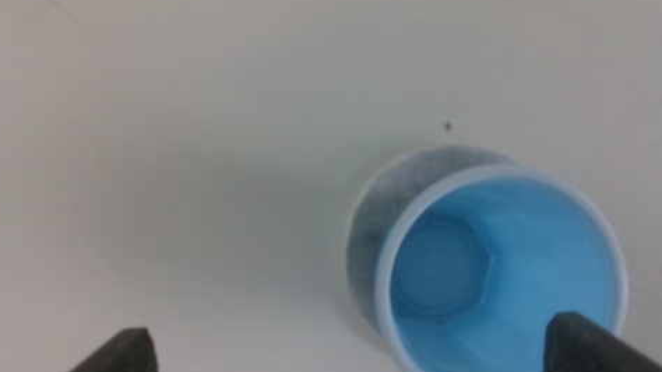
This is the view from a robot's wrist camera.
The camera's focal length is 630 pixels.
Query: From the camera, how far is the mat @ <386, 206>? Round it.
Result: 26 cm
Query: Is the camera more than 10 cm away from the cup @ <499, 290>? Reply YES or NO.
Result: YES
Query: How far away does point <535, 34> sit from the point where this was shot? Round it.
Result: 27 cm
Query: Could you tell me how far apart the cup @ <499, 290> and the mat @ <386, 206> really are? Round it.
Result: 6 cm
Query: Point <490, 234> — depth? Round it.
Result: 26 cm
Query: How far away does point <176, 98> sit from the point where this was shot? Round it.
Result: 26 cm
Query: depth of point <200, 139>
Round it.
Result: 26 cm
